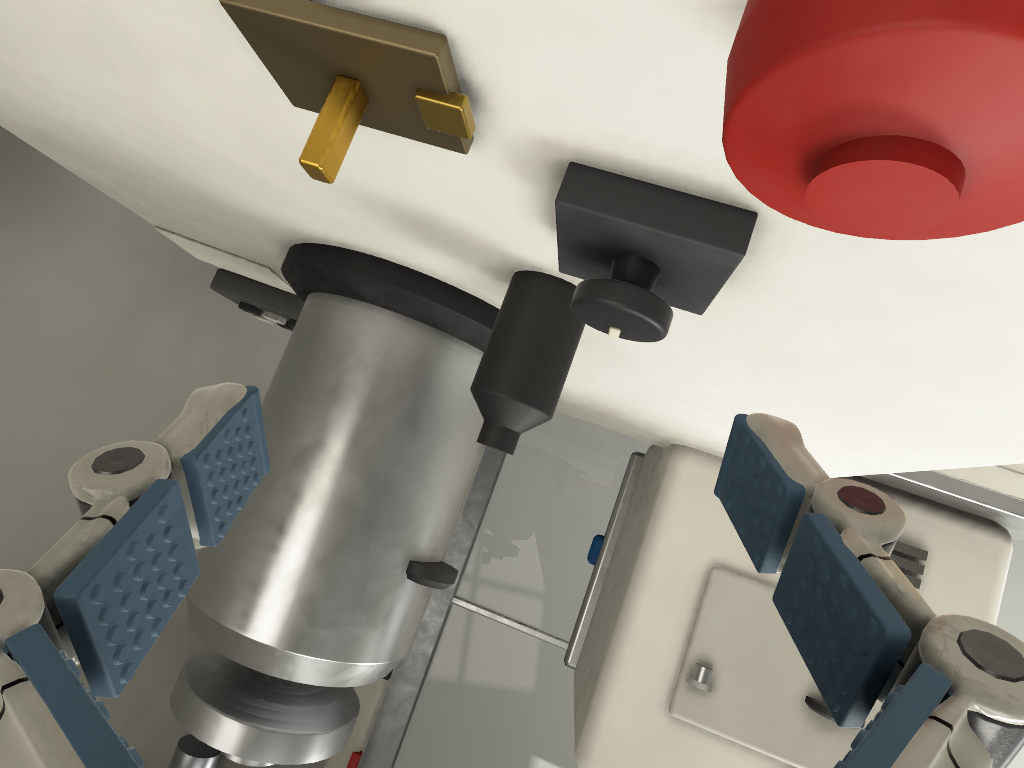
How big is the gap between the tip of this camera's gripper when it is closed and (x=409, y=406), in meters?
0.655

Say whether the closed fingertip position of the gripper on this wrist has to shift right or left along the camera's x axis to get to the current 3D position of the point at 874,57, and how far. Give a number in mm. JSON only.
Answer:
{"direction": "right", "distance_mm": 84}

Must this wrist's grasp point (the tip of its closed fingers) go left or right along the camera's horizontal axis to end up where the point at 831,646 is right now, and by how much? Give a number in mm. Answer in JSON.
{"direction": "right", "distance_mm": 54}

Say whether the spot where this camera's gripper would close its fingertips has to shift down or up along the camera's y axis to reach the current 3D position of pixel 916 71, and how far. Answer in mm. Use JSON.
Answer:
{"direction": "up", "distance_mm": 82}

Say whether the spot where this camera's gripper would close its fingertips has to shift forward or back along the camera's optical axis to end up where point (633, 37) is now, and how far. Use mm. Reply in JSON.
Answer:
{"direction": "forward", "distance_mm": 123}

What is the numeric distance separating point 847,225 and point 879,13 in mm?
62

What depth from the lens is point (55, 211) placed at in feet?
3.576

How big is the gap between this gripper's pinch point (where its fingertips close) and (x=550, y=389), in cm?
44.9

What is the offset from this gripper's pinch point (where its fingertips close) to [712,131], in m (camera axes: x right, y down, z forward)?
(0.105, -0.141, 0.164)

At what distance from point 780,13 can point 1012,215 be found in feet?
0.285

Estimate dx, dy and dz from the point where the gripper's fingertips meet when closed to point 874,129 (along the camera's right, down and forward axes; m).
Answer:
(0.093, -0.076, 0.008)

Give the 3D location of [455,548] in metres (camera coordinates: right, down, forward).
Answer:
(-0.210, 0.610, 2.211)

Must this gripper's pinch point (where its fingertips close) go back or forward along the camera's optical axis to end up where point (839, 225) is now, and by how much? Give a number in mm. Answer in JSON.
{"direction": "forward", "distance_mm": 38}

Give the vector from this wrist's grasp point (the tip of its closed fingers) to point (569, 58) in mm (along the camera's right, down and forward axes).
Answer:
(31, -171, 150)

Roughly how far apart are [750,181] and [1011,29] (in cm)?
7.7

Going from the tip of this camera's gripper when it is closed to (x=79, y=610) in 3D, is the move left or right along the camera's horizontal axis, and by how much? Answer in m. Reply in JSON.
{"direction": "left", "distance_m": 0.055}

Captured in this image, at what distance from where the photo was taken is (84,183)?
1126 millimetres

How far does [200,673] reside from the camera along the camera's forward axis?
2.662 ft

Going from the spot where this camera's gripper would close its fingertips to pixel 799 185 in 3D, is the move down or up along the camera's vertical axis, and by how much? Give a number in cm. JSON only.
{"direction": "up", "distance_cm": 7.3}

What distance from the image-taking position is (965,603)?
1.236 meters
